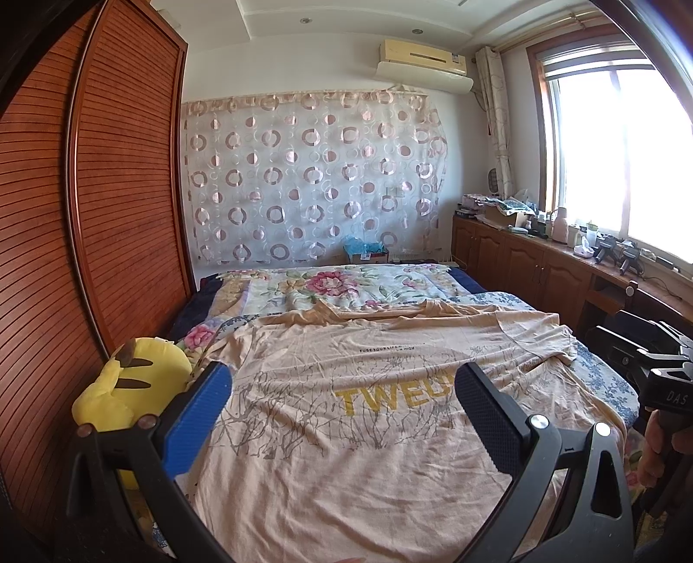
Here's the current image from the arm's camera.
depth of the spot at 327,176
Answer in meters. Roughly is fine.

roughly 2.0 m

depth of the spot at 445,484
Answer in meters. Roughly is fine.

roughly 0.2 m

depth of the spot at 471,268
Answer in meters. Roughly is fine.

roughly 2.1 m

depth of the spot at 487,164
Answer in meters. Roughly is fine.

roughly 2.1 m

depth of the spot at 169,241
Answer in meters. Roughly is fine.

roughly 1.0 m

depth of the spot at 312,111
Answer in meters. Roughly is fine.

roughly 1.8 m

